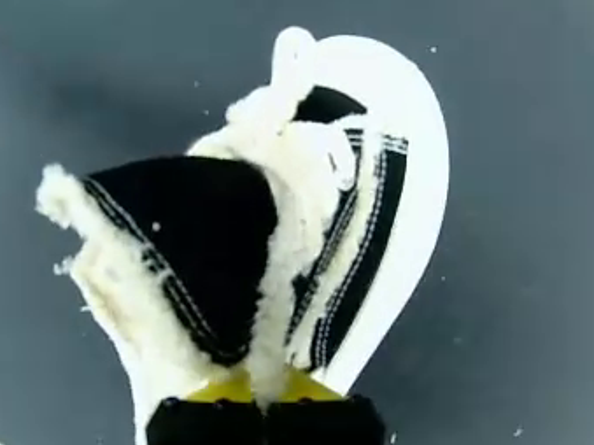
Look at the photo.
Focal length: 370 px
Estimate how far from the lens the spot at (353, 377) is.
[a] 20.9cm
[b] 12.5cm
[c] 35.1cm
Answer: a
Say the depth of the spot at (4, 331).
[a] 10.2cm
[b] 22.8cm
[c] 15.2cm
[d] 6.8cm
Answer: b
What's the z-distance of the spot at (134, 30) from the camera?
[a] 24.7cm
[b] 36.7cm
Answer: a
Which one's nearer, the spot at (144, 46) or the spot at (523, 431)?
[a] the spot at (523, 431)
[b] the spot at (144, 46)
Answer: a
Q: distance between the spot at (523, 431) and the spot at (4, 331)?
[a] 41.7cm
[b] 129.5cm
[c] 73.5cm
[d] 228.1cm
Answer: a
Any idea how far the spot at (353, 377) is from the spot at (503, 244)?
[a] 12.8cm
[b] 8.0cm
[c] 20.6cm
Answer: a
